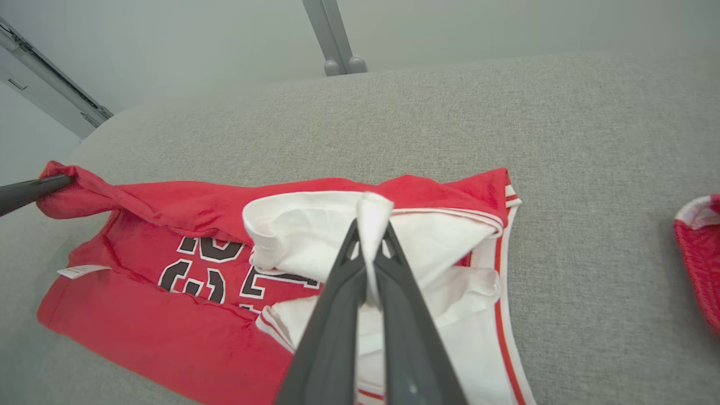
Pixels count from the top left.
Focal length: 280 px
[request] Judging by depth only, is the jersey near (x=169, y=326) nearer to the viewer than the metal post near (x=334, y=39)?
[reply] Yes
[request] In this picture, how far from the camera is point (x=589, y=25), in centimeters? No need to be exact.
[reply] About 47 cm.
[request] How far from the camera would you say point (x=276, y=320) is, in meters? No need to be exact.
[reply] Maybe 0.17 m.
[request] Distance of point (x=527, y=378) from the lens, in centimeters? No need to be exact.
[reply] Looks like 15 cm.
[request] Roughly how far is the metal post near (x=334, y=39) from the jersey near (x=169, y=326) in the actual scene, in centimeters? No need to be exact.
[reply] 63 cm
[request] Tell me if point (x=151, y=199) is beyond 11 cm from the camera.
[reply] Yes
